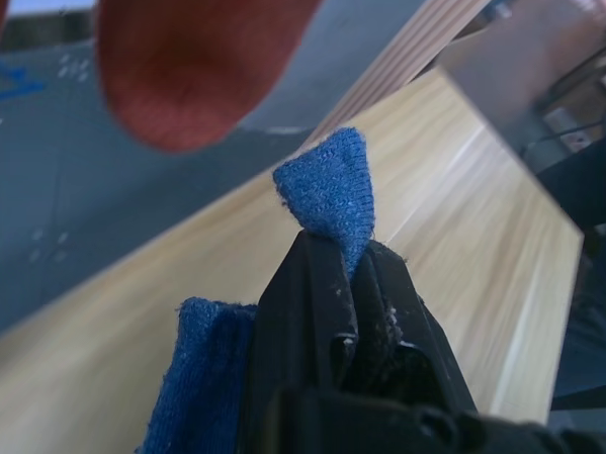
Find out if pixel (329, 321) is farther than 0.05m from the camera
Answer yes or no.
yes
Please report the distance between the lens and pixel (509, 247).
roughly 0.360m
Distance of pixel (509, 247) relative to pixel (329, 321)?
roughly 0.350m
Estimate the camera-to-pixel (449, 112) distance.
roughly 0.436m
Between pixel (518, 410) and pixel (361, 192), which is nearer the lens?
pixel (361, 192)
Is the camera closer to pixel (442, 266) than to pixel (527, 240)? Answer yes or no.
yes
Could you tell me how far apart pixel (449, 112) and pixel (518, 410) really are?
roughly 0.299m
